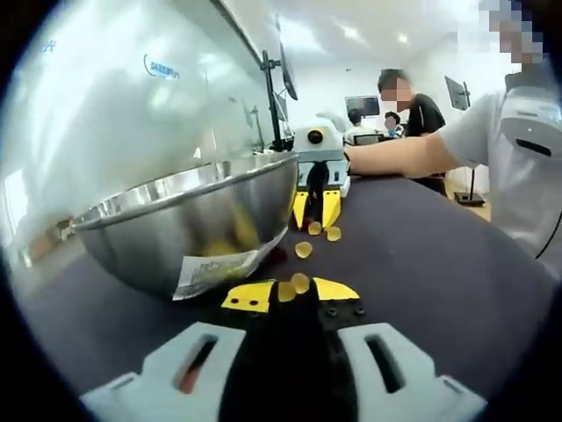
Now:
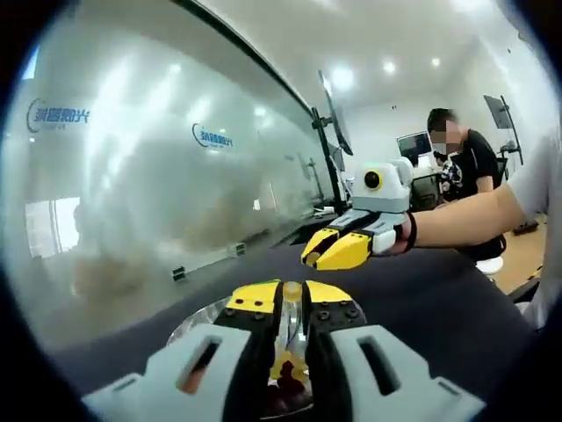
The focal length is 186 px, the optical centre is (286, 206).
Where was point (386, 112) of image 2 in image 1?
[340, 73]
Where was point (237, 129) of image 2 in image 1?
[185, 64]
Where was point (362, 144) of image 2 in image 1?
[308, 99]
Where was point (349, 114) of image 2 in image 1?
[300, 69]
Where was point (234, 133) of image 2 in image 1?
[181, 67]
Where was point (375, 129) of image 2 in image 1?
[324, 87]
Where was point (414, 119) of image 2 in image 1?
[366, 83]
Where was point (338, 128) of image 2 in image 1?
[285, 67]
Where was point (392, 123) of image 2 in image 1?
[343, 83]
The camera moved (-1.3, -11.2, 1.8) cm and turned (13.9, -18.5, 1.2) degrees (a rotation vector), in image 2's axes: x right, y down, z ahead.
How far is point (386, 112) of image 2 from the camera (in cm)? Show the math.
Match in image 1: (340, 73)
Lens distortion: too large to triangulate
Estimated depth ≈ 302.7 cm
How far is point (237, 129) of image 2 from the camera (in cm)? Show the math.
Match in image 1: (185, 64)
Lens distortion: too large to triangulate
Estimated depth ≈ 92.6 cm
